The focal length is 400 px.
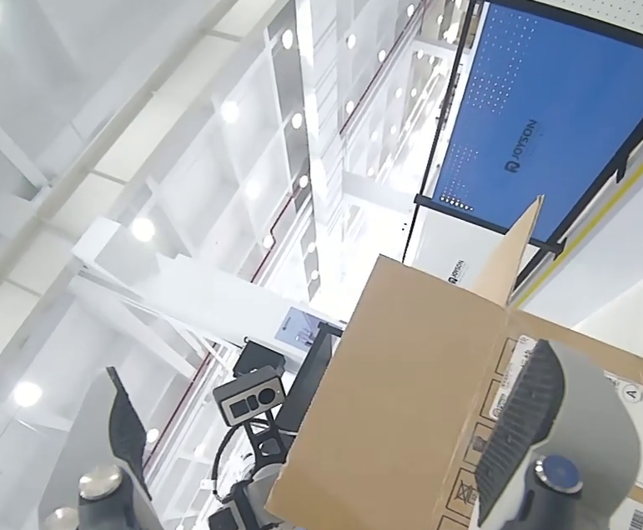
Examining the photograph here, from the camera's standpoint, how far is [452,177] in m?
3.014

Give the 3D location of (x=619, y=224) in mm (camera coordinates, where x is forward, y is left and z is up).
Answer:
(2116, -1596, 212)

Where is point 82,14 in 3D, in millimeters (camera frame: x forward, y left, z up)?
(4551, 2510, 2608)

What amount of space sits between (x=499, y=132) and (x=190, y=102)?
11.670ft

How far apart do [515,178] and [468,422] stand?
2.844 metres

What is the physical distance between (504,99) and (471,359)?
2.507 metres

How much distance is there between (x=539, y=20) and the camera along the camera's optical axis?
6.623 feet

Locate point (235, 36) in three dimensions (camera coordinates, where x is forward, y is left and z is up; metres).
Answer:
(5.267, 1.052, 2.711)

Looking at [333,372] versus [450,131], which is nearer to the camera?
[333,372]

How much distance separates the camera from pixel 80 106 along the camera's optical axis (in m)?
4.852

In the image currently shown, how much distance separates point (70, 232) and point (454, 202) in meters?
3.747

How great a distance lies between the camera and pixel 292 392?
44.08 inches

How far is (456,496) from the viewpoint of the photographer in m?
0.273

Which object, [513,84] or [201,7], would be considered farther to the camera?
[201,7]

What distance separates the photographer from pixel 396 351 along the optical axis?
32.6 centimetres

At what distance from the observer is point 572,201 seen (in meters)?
2.684

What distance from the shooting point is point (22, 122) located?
439.1 centimetres

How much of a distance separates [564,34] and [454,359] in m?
2.329

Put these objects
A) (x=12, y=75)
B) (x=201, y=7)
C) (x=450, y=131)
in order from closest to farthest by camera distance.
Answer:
1. (x=450, y=131)
2. (x=12, y=75)
3. (x=201, y=7)

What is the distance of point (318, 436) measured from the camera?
11.99 inches

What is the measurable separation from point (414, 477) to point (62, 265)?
4.628 meters

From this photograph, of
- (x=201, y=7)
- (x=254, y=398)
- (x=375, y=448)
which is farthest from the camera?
(x=201, y=7)

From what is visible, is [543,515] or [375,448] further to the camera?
[375,448]
